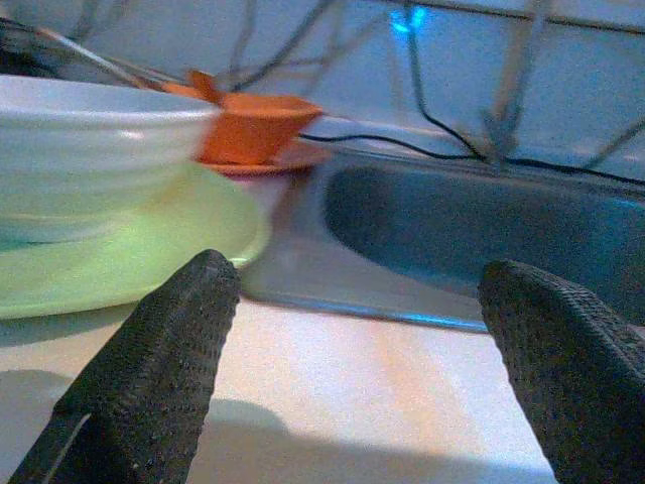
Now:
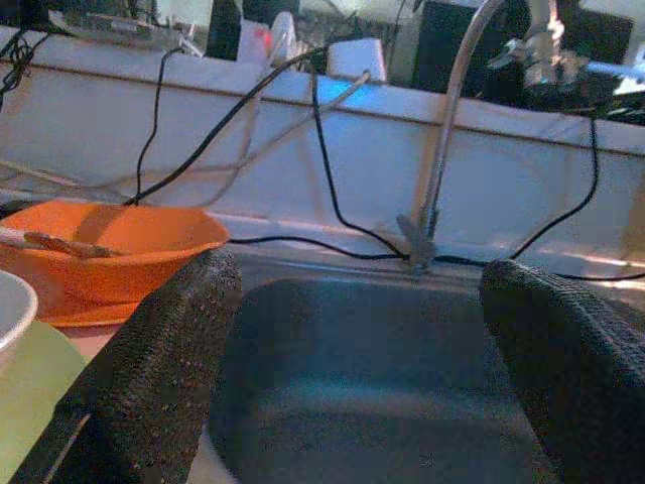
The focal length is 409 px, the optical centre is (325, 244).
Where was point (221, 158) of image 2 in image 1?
[312, 51]
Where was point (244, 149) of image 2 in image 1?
[334, 41]
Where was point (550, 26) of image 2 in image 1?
out of view
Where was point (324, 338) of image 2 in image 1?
[400, 224]
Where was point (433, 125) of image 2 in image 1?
[524, 19]
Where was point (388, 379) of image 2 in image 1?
[458, 267]
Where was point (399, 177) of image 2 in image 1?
[484, 74]
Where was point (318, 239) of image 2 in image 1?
[399, 138]
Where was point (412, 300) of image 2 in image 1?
[488, 193]
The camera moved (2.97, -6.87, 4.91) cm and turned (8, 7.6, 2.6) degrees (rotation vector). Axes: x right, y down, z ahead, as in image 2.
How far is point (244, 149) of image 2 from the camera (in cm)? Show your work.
In image 1: (334, 41)
Lens distortion: small
With the camera's turn undone = (334, 41) rotated by (-8, -7.6, -2.6) degrees = (273, 108)
Shift in y = 108 − 149 = -41 px
Pixels from centre = 108 − 244 = -136 px
Depth = (focal length × move down − pixels from centre × move ahead) ÷ shift = (409 × (-6.87) − (-136) × 4.91) ÷ (-41) = (-2809.83 − (-667.76)) ÷ (-41) = -2142.07 ÷ (-41) = 52.2 cm
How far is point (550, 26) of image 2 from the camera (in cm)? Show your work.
In image 1: out of view, so can't triangulate
Depth by eye ≈ 31.2 cm
